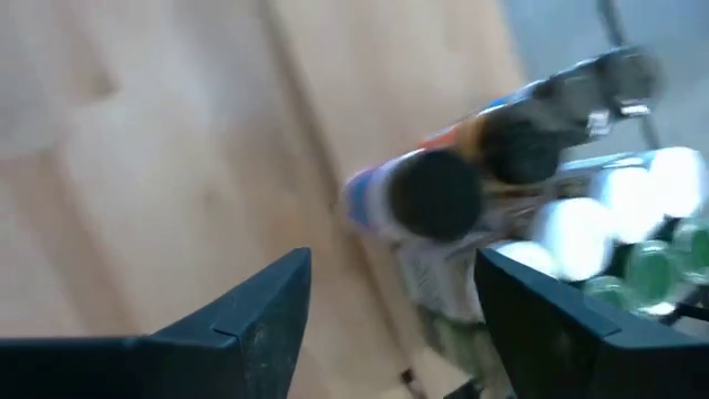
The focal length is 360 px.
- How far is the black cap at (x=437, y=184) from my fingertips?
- roughly 6.3 cm
